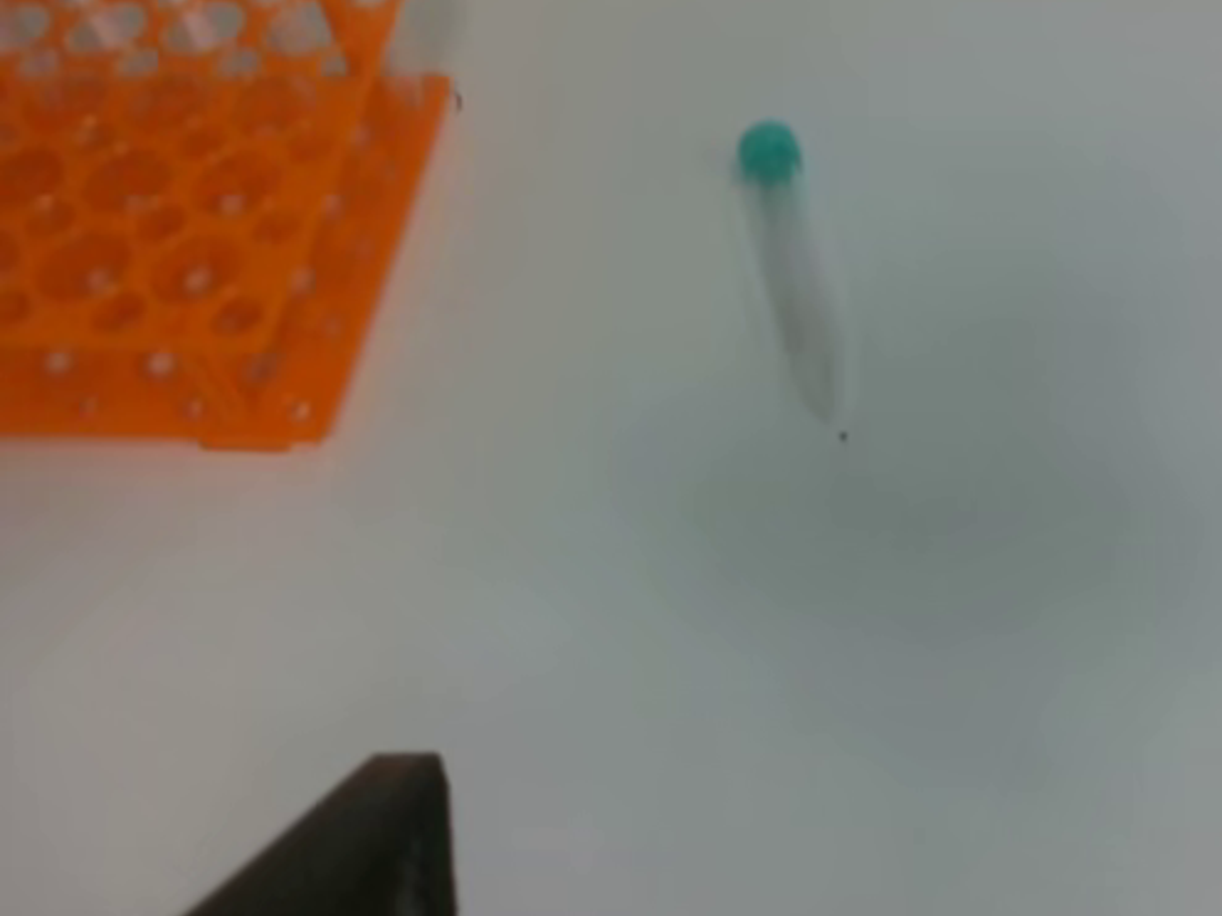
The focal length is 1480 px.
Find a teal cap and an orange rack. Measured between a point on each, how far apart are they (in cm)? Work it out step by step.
Teal cap: at (766, 151), depth ≈ 50.8 cm
Orange rack: at (206, 206), depth ≈ 46.3 cm
Offset in the image plane ≈ 17.4 cm
Depth offset = 50.8 - 46.3 = 4.5 cm
Total distance = √(offset in the image plane² + depth offset²) = √(17.4² + 4.5²) = 18.0 cm
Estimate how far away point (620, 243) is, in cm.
49.7
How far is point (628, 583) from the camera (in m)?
0.42
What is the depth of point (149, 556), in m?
0.45
